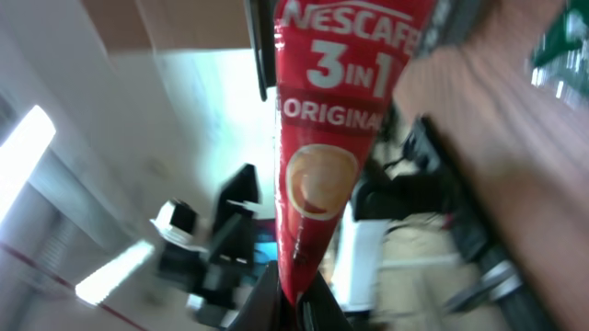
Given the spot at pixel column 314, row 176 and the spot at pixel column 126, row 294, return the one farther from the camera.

The farther one is the spot at pixel column 126, row 294.

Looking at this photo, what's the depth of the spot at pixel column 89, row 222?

Maybe 3.08 meters.

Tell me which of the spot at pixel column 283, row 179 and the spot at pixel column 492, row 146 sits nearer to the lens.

the spot at pixel column 283, row 179

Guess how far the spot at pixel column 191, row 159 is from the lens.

The spot at pixel column 191, row 159 sits about 3.26 meters away.

